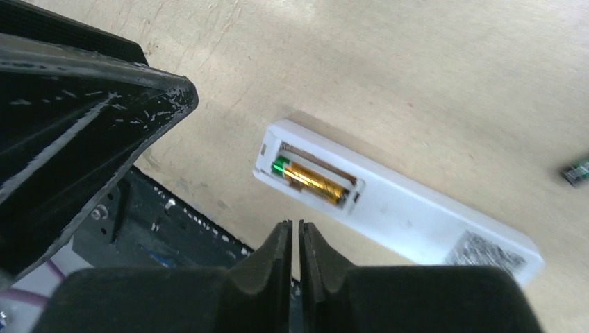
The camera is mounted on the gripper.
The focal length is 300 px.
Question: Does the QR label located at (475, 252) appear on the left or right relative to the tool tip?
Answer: The answer is right.

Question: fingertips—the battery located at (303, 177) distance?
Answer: 2.9cm, roughly.

